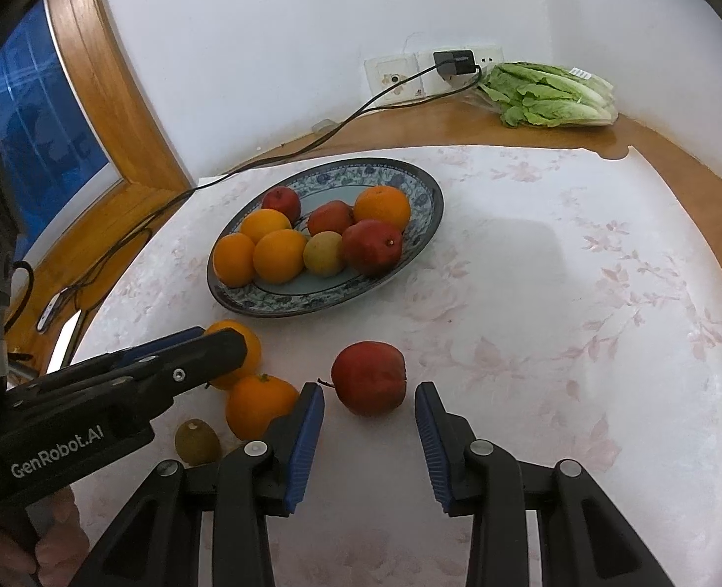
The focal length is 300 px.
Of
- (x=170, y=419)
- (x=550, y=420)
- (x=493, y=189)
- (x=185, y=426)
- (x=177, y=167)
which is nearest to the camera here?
(x=550, y=420)

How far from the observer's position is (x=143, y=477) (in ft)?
0.412

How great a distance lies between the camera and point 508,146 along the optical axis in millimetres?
272

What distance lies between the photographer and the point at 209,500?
6.0 centimetres

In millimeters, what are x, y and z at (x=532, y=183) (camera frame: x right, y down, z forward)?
(137, -91, 208)

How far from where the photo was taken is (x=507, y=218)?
187 mm

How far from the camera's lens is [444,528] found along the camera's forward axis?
8.6cm

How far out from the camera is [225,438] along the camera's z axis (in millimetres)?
134

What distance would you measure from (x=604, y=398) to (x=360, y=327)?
0.127 metres

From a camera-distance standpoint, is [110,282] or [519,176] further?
[110,282]

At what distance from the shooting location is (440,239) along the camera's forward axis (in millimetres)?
189

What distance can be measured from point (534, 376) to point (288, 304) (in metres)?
0.135

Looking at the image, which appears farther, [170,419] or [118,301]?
[118,301]

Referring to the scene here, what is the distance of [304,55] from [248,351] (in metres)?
0.449

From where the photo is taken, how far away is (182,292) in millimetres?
231

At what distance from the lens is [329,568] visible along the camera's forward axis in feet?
0.275

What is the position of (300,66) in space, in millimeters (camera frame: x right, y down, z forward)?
(-96, -349, 366)

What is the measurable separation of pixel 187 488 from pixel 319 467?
0.067 m

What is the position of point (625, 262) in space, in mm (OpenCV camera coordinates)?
(162, -22, 134)

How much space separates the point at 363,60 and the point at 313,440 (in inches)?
20.09

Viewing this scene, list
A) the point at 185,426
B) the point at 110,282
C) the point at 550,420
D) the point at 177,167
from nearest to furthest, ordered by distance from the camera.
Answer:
the point at 550,420 < the point at 185,426 < the point at 110,282 < the point at 177,167

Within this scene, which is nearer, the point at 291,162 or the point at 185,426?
the point at 185,426

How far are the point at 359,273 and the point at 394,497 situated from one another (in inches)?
4.78
